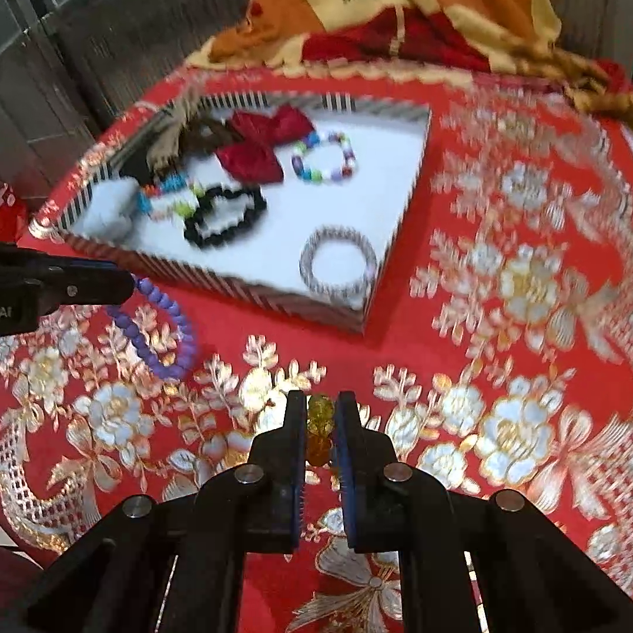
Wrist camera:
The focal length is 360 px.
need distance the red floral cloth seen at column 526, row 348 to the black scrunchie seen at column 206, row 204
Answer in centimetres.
27.0 centimetres
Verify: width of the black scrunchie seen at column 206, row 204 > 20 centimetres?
no
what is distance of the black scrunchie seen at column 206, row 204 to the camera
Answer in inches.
11.5 inches
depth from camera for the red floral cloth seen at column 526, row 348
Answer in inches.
8.1 inches
